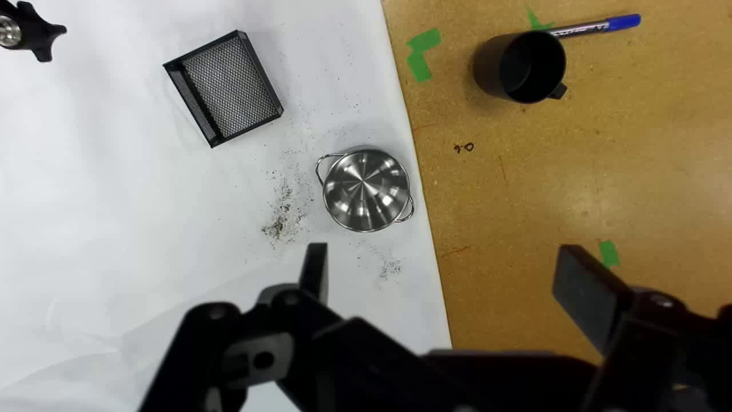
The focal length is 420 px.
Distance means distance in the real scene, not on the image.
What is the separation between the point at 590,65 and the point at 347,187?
395 mm

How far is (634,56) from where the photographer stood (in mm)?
612

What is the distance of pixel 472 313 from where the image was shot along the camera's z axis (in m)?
0.74

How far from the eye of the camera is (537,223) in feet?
2.26

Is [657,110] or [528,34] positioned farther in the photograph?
[657,110]

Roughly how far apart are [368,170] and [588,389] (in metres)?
0.54

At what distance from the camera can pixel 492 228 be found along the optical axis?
2.247ft

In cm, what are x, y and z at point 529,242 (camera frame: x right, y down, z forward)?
(27.5, 5.6, 69.9)

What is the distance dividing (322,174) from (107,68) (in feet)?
1.02

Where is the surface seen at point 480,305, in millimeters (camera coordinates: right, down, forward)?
(202, 169, 733)

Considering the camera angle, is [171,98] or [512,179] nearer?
[171,98]

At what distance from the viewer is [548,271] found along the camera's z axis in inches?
28.40

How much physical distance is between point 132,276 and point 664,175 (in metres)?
0.86

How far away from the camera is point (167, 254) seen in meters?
0.64

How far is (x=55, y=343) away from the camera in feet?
2.21

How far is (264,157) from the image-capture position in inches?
23.91

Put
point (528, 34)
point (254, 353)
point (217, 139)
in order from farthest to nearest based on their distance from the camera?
point (217, 139) → point (528, 34) → point (254, 353)
